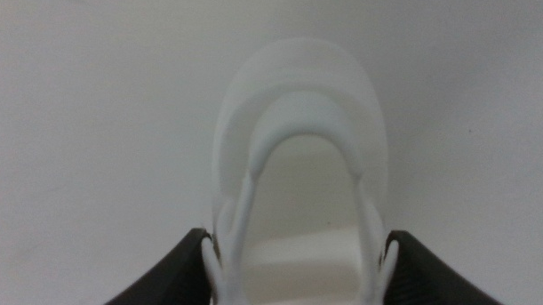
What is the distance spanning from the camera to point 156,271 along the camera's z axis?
89 mm

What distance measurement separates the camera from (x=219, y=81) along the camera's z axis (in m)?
0.141

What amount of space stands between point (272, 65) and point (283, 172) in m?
0.037

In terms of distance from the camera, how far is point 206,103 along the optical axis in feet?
0.467

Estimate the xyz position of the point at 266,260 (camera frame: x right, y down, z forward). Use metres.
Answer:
(-0.002, 0.033, 0.122)

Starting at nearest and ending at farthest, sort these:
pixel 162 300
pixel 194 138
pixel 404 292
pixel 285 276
pixel 162 300 < pixel 404 292 < pixel 285 276 < pixel 194 138

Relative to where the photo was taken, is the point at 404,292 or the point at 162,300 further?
the point at 404,292

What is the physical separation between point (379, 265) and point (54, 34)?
0.442ft

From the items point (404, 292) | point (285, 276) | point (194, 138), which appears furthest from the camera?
point (194, 138)

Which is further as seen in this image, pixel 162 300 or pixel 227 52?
pixel 227 52

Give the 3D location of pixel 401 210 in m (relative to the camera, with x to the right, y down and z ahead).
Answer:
(0.047, 0.021, 0.147)

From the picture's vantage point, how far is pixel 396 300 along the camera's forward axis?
10.4 centimetres

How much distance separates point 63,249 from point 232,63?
0.317ft

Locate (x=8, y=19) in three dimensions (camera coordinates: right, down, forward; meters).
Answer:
(-0.091, -0.046, 0.139)

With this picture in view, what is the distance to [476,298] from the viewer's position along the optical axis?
0.080 meters

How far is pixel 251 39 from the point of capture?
0.450 ft

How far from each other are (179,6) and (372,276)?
0.108 meters

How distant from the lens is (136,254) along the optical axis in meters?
0.154

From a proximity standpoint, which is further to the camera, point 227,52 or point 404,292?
point 227,52

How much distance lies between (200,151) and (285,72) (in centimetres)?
4.2

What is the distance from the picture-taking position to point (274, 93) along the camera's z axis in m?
0.133

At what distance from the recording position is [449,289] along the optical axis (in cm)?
8.3

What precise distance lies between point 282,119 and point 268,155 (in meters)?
0.012
